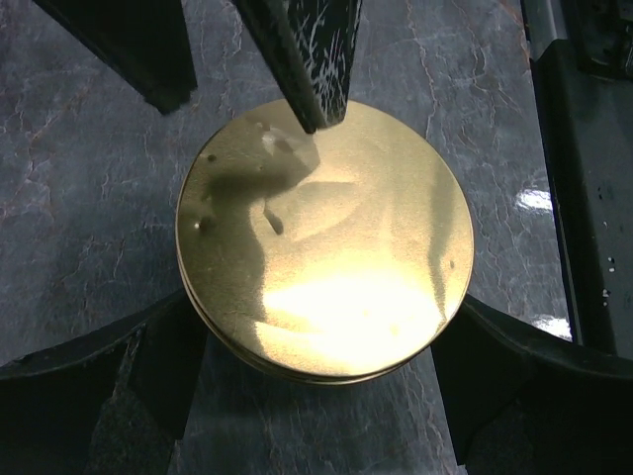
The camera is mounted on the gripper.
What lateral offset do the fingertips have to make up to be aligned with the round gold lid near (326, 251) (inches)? 0.1 inches to the right.
